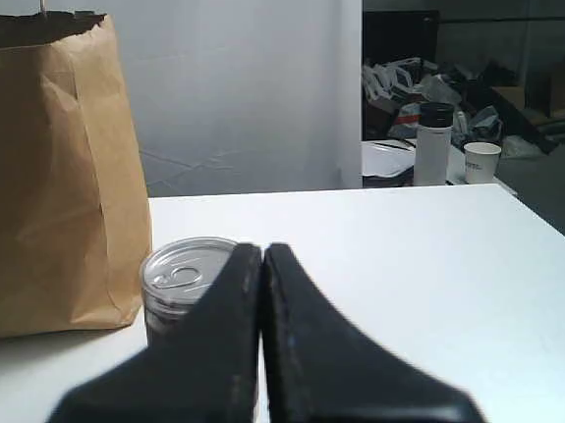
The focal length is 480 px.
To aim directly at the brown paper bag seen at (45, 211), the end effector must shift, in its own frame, down.
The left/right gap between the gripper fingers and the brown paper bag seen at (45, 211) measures 16.1 centimeters left.
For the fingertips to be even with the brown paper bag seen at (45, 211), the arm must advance 24.2 centimeters.
